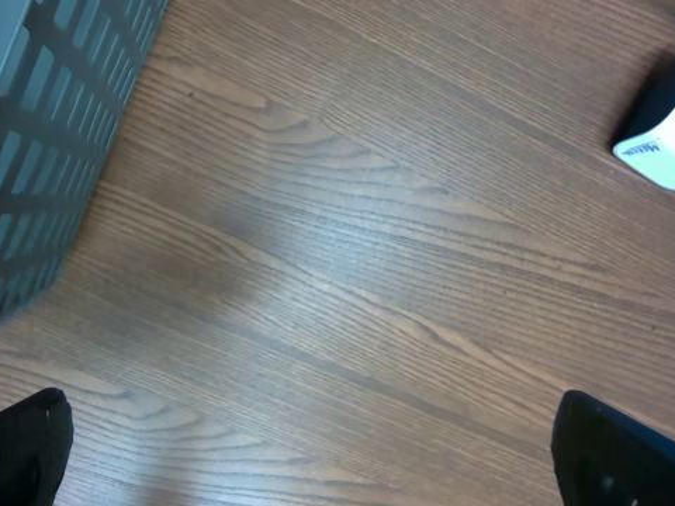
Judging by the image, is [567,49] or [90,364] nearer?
[90,364]

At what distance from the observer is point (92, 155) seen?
29.6cm

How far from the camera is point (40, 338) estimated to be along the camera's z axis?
0.37m

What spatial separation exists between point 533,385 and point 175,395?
0.35 meters

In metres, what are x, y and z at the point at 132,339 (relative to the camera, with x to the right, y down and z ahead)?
(-0.180, 0.076, 0.389)

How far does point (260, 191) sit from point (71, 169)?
0.17 meters

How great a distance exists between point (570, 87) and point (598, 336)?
0.823 ft

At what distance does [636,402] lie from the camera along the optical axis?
498 millimetres

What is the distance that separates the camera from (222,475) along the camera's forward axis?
41.4 centimetres

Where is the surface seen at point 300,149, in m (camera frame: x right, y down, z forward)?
(-0.034, -0.093, 0.408)

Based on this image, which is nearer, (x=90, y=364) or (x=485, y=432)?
(x=90, y=364)

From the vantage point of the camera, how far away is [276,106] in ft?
1.32

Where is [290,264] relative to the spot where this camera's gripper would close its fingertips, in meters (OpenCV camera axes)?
(-0.036, -0.023, 0.318)

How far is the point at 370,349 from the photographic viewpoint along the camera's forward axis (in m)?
0.43

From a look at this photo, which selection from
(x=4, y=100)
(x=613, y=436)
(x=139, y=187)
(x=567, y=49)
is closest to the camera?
(x=613, y=436)

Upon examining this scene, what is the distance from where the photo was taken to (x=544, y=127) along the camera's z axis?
455 millimetres

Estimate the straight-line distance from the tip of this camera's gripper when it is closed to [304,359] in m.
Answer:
0.33

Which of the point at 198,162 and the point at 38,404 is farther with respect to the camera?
the point at 198,162

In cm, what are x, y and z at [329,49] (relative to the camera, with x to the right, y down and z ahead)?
(-0.7, -18.2, 40.8)

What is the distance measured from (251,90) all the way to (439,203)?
201 millimetres

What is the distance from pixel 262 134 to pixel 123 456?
0.31 meters

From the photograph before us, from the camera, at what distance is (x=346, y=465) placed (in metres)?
0.44

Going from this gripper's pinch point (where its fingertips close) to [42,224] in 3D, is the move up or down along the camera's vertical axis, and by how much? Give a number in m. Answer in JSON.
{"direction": "up", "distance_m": 0.050}

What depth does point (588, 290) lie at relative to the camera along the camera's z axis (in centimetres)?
47.7

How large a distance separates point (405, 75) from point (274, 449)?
1.204ft

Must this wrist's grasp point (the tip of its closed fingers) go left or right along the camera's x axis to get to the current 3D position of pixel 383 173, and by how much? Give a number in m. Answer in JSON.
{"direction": "right", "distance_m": 0.049}

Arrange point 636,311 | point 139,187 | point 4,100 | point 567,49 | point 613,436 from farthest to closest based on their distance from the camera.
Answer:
1. point 636,311
2. point 567,49
3. point 139,187
4. point 4,100
5. point 613,436
